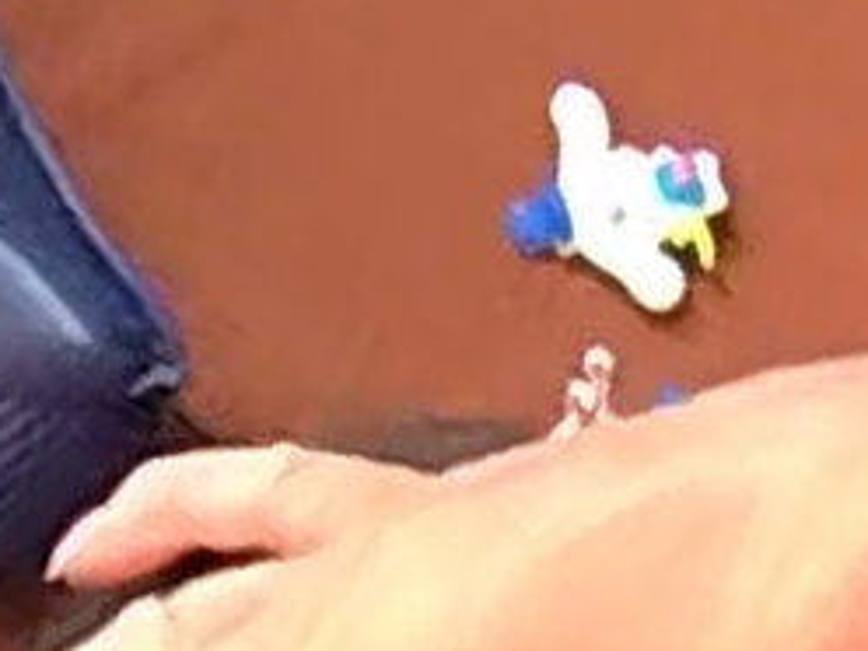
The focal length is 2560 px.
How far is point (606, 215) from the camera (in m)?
0.50
